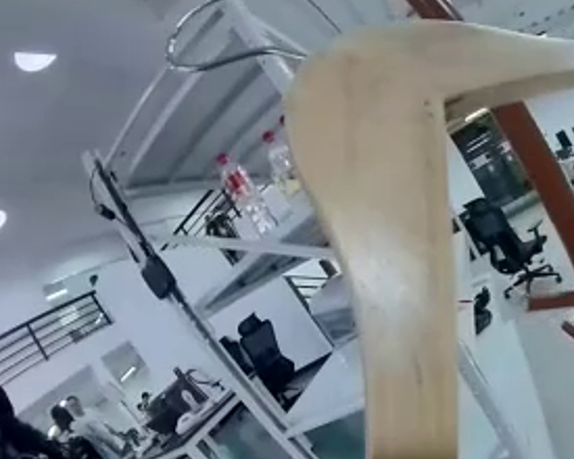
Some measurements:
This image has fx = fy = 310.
> distance camera the spot at pixel (464, 55)
a. 111 mm
b. 177 mm
a
> Distance of the spot at pixel (376, 387) from the lens?
a. 38 mm
b. 65 mm
c. 23 mm
d. 13 mm
b
> Depth to the spot at pixel (445, 351), please.
a. 124 mm
b. 63 mm
b
> Roughly how far is the spot at pixel (445, 351) from the spot at pixel (138, 155) in the actual scene?
a. 982 mm
b. 3613 mm
c. 2341 mm
d. 1516 mm
a
> How far away from the viewer does the spot at pixel (337, 382) sit?
a. 4459 mm
b. 1498 mm
c. 2585 mm
d. 868 mm
d
> please estimate depth for the spot at pixel (138, 155)
a. 1368 mm
b. 2053 mm
c. 911 mm
c
> What's the depth to the spot at pixel (441, 316)?
a. 146 mm
b. 67 mm
b
> distance camera the spot at pixel (514, 249)
a. 2500 mm
b. 1223 mm
c. 5109 mm
d. 599 mm
a
